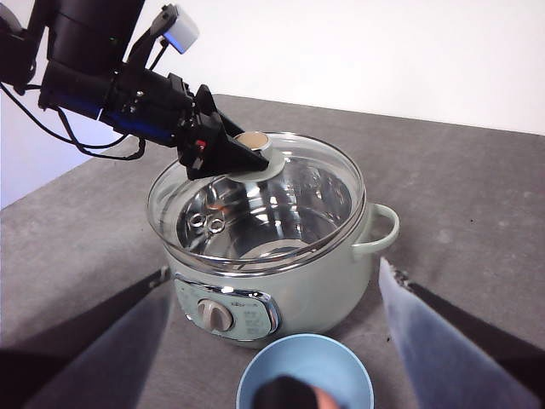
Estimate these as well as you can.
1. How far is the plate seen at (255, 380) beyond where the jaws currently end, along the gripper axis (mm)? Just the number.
168
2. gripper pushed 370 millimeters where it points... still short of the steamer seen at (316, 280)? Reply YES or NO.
NO.
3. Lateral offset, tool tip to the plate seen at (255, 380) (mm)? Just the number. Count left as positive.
23
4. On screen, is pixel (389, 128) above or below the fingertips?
Above.
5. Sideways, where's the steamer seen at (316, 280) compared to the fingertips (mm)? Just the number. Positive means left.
-36
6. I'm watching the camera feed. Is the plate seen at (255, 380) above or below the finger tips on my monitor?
Below.
